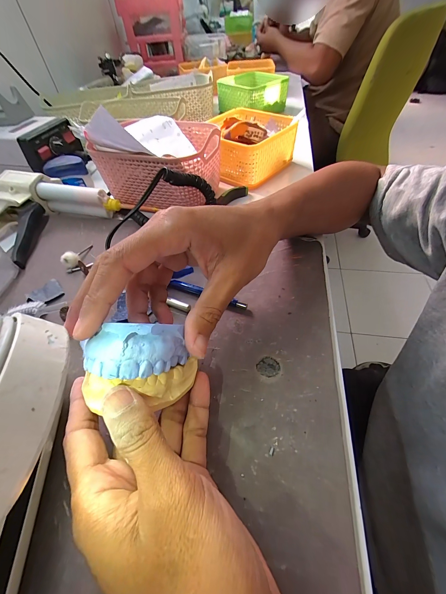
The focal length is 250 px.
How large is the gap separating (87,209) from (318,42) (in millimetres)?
968

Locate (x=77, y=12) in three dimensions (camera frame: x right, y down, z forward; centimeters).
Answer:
(-46.6, -91.2, 79.8)

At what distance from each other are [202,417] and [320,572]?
99 millimetres

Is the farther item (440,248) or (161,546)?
(440,248)

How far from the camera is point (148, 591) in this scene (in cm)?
8.5

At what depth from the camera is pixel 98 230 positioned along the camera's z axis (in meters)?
0.344

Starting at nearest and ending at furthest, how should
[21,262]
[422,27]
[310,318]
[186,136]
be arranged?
[310,318], [21,262], [186,136], [422,27]

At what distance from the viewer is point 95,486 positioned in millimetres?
114

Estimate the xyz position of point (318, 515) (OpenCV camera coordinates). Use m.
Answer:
(0.056, 0.128, 0.146)

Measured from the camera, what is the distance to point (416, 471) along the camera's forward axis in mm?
275

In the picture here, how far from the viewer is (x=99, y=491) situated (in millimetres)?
112

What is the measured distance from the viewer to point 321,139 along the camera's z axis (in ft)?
3.362

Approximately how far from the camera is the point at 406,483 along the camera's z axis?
0.296 metres

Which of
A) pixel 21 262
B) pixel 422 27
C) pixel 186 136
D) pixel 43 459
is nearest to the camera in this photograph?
pixel 43 459

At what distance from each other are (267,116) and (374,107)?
760 mm

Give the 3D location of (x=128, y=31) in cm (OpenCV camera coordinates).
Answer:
(-29.3, -82.2, 77.0)

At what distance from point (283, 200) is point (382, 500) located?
381 millimetres

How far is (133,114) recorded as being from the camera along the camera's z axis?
1.592 ft

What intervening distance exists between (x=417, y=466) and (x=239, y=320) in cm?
26.4

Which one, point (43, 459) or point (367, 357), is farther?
point (367, 357)

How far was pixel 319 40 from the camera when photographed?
31.83 inches

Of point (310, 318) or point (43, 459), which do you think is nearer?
point (43, 459)

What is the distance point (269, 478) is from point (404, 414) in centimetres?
25.8
